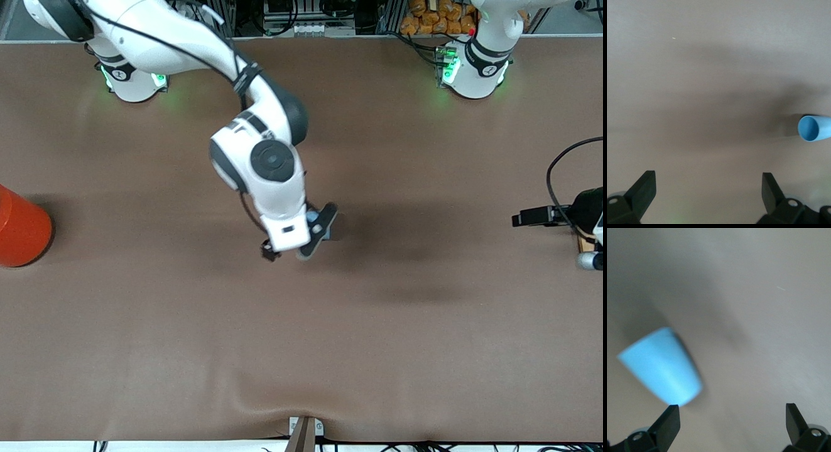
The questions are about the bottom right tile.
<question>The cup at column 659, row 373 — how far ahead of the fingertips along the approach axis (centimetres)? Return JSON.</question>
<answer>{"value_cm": 8.8}</answer>
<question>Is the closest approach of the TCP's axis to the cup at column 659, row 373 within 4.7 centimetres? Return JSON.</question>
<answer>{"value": false}</answer>
